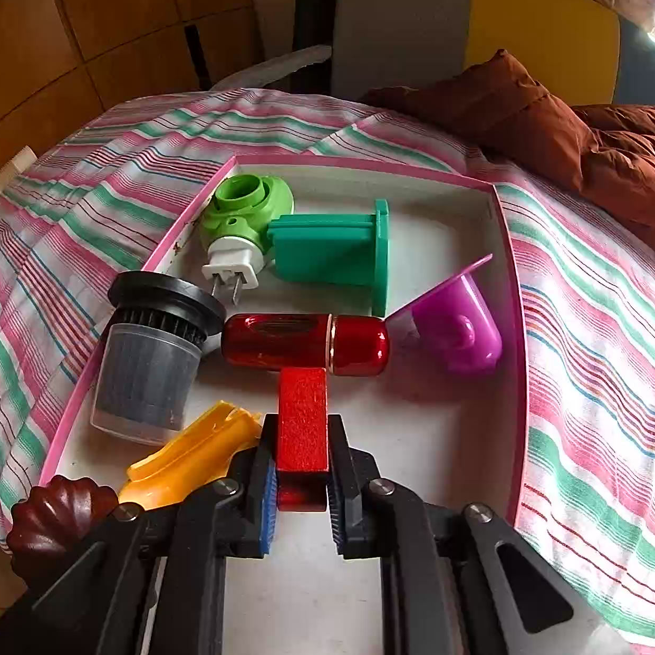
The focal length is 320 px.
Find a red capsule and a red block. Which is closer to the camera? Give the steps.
Red capsule: pixel (345, 344), depth ~ 12.8 cm
Red block: pixel (301, 422), depth ~ 9.8 cm
Depths: 9.8 < 12.8
Closer to the camera: red block
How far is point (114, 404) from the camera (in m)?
0.113
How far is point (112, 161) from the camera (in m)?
0.336
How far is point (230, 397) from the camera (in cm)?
14.8
